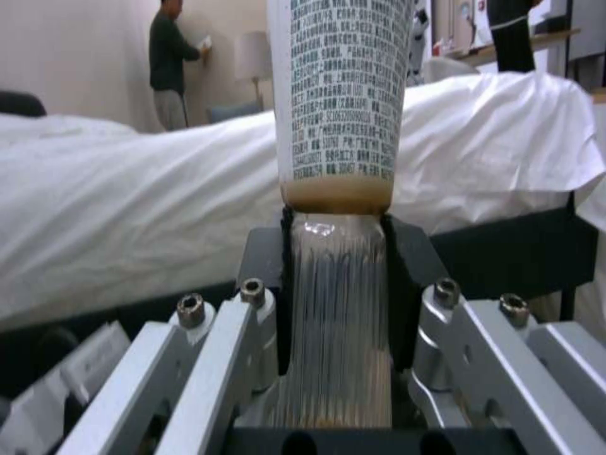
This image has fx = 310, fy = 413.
The actual distance between the spot at pixel x=570, y=69 and the spot at pixel x=186, y=170 is close to 398.3 centimeters.
Between the spot at pixel x=106, y=305 and the spot at pixel x=84, y=380, the one more in the foreground is the spot at pixel x=84, y=380.
Relative to the camera, the spot at pixel x=235, y=141 sits at a depth of 56.0 centimeters.
